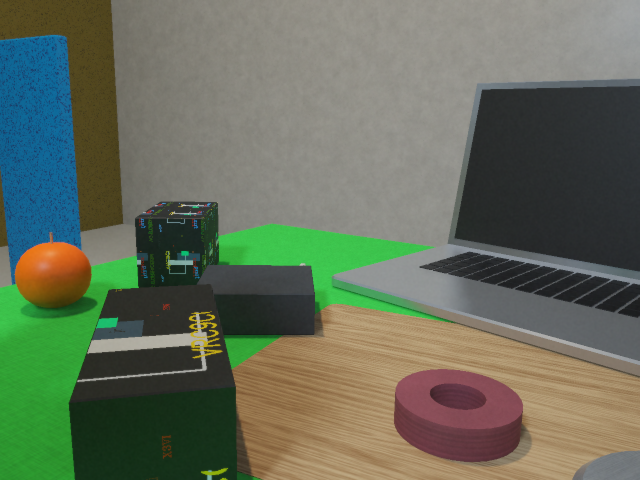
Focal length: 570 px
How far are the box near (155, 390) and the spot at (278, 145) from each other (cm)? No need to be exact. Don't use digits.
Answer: three hundred forty-four centimetres
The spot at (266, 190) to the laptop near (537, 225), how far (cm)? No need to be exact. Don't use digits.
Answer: three hundred eleven centimetres
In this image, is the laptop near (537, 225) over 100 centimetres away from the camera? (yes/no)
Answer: no
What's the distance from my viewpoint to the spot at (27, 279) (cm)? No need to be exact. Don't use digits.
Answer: forty-nine centimetres
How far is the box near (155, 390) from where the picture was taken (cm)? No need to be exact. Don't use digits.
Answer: twenty-four centimetres
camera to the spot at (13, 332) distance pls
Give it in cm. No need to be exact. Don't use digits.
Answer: forty-six centimetres
